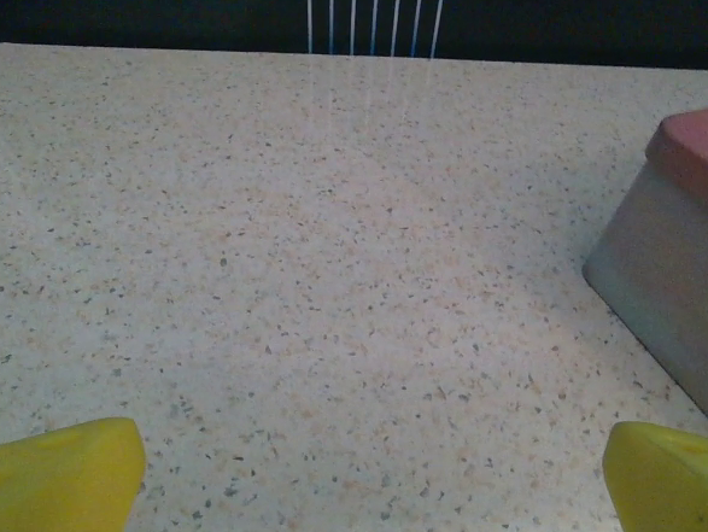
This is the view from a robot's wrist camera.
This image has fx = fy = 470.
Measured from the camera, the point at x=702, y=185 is 166 mm away.
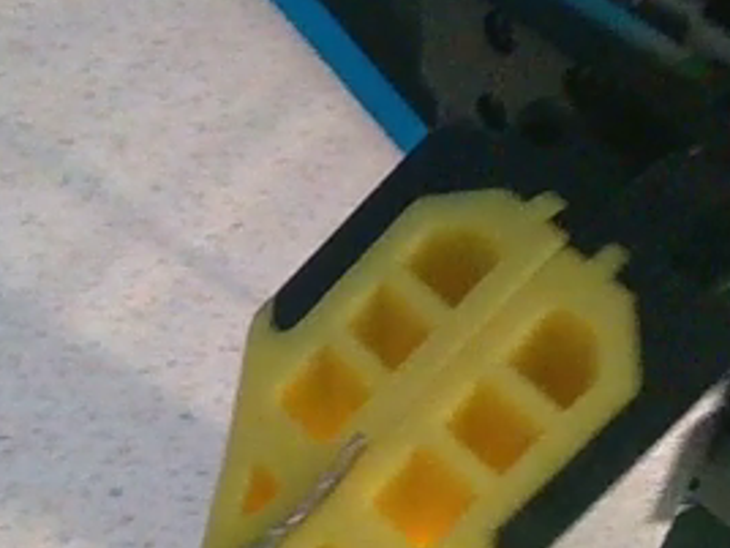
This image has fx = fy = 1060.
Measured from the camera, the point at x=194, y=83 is 533 mm away.
